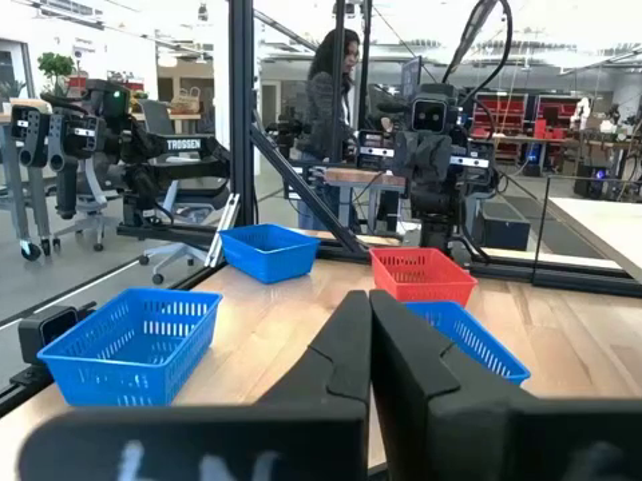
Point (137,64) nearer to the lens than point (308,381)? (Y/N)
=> N
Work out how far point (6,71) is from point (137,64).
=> 1045 millimetres
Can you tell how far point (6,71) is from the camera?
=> 3647 millimetres
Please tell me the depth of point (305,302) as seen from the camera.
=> 617 millimetres
